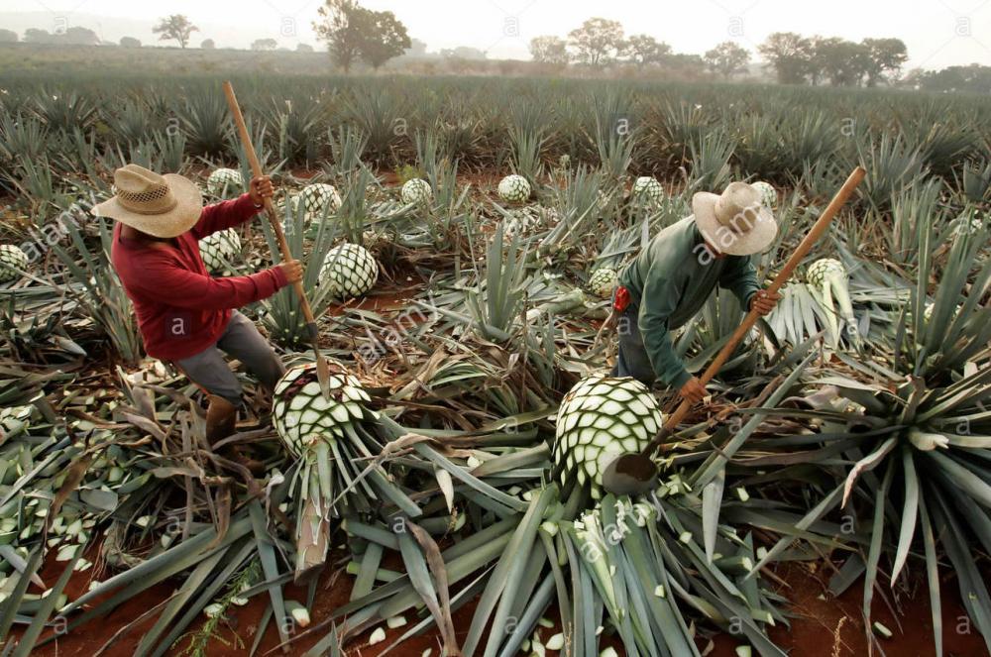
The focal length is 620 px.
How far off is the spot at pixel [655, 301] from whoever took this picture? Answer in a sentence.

The spot at pixel [655, 301] lies at roughly 2.38 metres from the camera.

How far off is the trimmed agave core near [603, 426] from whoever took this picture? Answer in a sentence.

The trimmed agave core near [603, 426] lies at roughly 2.36 metres from the camera.

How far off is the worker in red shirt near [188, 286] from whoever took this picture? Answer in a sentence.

The worker in red shirt near [188, 286] lies at roughly 2.40 metres from the camera.

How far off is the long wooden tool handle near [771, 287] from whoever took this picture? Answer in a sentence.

The long wooden tool handle near [771, 287] lies at roughly 2.08 metres from the camera.

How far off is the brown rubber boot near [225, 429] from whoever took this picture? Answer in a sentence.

The brown rubber boot near [225, 429] lies at roughly 2.65 metres from the camera.

